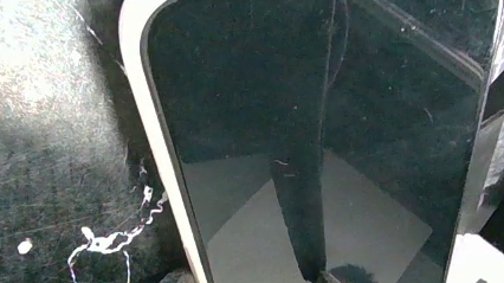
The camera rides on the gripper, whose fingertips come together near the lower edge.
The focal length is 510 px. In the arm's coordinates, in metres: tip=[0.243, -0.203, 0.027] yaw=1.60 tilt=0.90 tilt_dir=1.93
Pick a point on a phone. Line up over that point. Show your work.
Phone: at (307, 39)
Going straight down, the gripper lands at: (250, 277)
Error right in the image ≈ 0.009 m
Error up in the image ≈ 0.069 m
Image right, in the arm's axes = (cos(yaw), sin(yaw)) = (cos(1.60), sin(1.60)) = (-0.029, 1.000)
Image up, in the arm's axes = (-sin(yaw), cos(yaw)) = (-1.000, -0.029)
Move = error right * image right + error up * image up = 0.009 * (-0.029, 1.000) + 0.069 * (-1.000, -0.029) = (-0.069, 0.007) m
Target = tip + move = (0.243, -0.203) + (-0.069, 0.007) = (0.174, -0.196) m
Length of the move = sqrt((-0.069)^2 + 0.007^2) = 0.069 m
Lined up already (within 0.02 m)? 0.069 >= 0.02, so no
